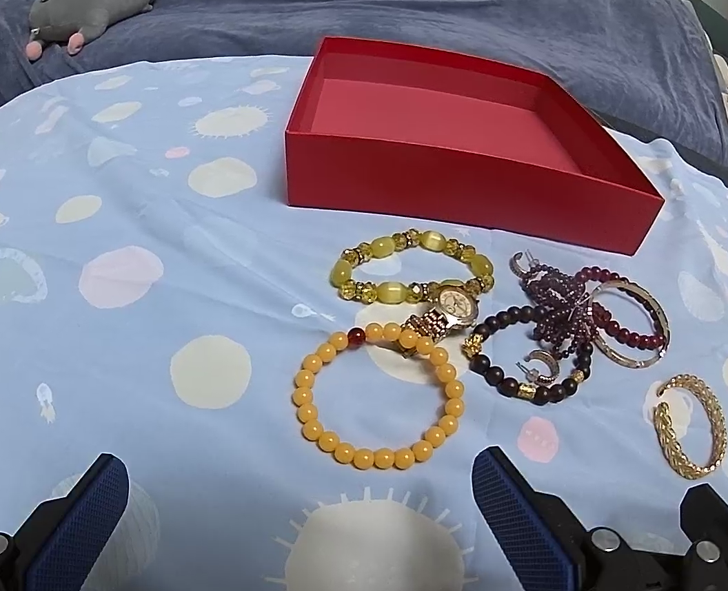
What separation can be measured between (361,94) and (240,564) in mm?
385

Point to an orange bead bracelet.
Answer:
(377, 395)

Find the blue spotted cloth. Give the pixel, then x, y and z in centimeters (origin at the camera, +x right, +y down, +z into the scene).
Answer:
[89,330], at (-12.6, 1.4, 16.6)

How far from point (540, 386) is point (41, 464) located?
0.686ft

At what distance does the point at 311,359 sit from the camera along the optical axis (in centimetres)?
16.7

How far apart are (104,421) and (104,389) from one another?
0.015 metres

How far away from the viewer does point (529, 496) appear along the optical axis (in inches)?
3.38

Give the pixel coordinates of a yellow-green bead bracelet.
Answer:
(410, 268)

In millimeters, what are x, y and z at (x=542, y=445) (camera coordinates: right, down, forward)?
(75, 59, 156)

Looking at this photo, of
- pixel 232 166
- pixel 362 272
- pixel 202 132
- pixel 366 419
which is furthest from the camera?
pixel 202 132

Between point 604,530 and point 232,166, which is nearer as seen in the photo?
point 604,530

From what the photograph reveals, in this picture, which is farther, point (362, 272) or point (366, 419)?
point (362, 272)

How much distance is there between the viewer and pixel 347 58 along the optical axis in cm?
38.3

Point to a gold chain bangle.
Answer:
[689, 426]

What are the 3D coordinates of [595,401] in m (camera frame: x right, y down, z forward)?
(0.111, 0.046, 0.174)

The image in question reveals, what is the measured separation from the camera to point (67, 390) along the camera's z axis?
0.471 ft

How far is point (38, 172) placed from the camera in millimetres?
260

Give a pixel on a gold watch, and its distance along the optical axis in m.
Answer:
(451, 309), 0.188 m

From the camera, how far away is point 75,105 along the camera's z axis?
36.2 centimetres

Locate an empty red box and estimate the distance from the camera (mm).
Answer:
(462,158), 214 mm

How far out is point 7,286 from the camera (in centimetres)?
17.7

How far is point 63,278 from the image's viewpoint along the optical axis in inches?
7.32

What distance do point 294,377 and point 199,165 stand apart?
18.3 cm
